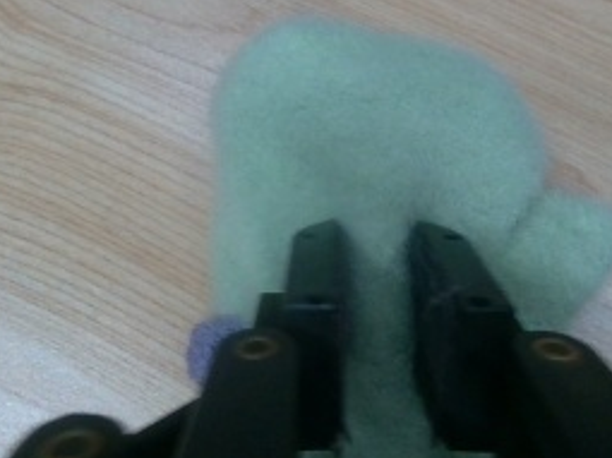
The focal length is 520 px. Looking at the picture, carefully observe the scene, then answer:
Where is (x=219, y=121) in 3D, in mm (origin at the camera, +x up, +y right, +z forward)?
(26, -21, 129)

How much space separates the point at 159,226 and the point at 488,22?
98mm

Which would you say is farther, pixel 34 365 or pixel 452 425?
pixel 34 365

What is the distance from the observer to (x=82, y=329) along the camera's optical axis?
0.382 ft

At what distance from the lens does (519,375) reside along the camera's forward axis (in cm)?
6.5

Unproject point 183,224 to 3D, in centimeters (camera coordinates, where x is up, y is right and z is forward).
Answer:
(0.1, -2.8, 12.2)

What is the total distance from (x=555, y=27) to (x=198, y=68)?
9.2 cm

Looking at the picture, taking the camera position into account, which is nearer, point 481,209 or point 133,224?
point 481,209

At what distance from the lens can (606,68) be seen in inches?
5.13

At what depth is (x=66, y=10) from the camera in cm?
13.8

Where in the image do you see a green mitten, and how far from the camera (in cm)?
[380, 161], 9.3 cm

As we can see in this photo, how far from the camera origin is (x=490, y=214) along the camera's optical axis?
3.79 inches

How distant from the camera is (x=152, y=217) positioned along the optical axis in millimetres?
123

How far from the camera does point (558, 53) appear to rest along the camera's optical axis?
0.432ft

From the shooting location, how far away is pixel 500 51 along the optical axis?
132 millimetres

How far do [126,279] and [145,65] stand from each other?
0.054 metres

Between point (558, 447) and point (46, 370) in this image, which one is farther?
point (46, 370)

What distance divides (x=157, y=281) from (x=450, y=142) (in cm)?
7.0
